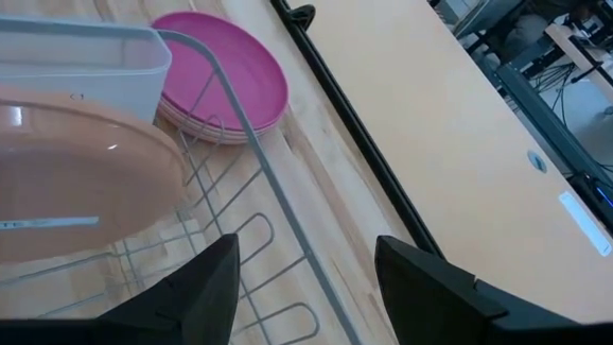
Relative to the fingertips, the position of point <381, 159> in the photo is higher.
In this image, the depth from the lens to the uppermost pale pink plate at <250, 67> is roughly 48.9 centimetres.
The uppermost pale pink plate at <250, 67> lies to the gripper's left.
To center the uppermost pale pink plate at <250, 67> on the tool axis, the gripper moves 5.2 centimetres left and 5.3 centimetres up.
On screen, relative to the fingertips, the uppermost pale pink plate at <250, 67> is higher.
